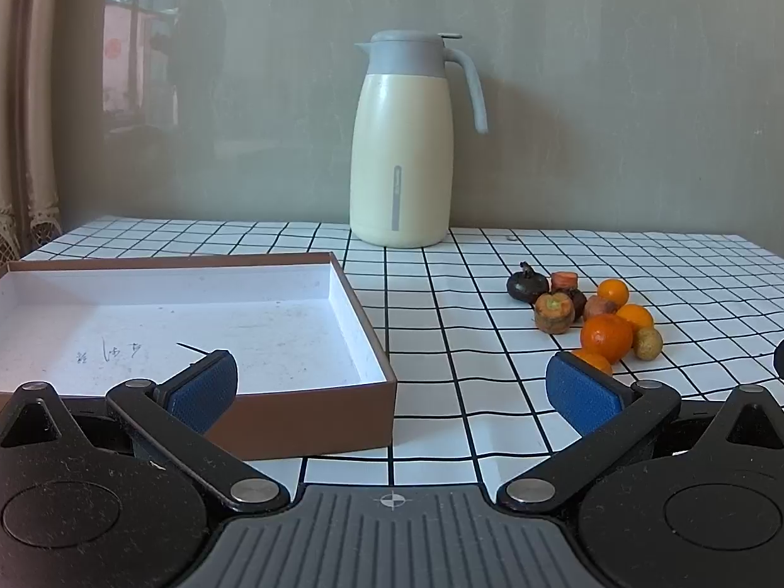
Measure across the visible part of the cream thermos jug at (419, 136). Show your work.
Physical size ≈ 27.3 cm
Edges: (414, 246), (424, 32)
Size in the image = √((424 - 414)² + (246 - 32)²) = 214 px
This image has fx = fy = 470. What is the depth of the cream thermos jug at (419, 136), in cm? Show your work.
Depth = focal length × physical size / size in the image = 470 × 27.3 / 214 = 60.0 cm
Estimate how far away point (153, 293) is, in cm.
39.8
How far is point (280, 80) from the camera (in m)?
0.67
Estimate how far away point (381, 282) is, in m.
0.50
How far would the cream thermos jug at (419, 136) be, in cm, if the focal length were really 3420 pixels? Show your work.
Depth = focal length × physical size / size in the image = 3420 × 27.3 / 214 = 436.3 cm
